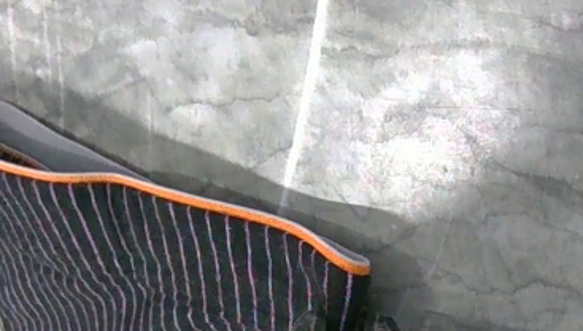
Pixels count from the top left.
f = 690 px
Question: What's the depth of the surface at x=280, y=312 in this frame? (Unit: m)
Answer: 0.162 m.

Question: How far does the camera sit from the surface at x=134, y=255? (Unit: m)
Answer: 0.186 m.

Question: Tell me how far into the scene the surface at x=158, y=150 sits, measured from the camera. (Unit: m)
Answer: 0.178 m.

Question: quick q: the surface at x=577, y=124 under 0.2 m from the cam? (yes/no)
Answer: Yes.

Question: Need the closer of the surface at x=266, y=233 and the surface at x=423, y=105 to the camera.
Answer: The surface at x=423, y=105.

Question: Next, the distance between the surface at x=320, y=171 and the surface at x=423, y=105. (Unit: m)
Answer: 0.031 m.

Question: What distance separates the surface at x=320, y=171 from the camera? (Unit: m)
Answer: 0.145 m.

